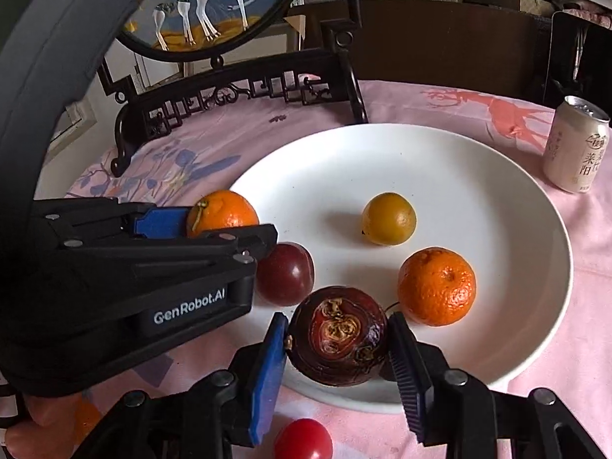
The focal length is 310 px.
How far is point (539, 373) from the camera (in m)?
0.142
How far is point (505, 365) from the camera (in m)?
0.126
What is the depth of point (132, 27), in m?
0.275
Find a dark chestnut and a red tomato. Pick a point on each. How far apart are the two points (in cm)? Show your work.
Dark chestnut: pixel (336, 327), depth ≈ 10.7 cm
Red tomato: pixel (303, 444), depth ≈ 11.8 cm
Offset across the image ≈ 6.4 cm
Depth offset = 11.8 - 10.7 = 1.1 cm
Total distance = sqrt(offset across the image^2 + depth offset^2) = sqrt(6.4^2 + 1.1^2) = 6.5 cm
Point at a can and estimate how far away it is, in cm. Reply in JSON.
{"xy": [576, 146], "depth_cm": 21.6}
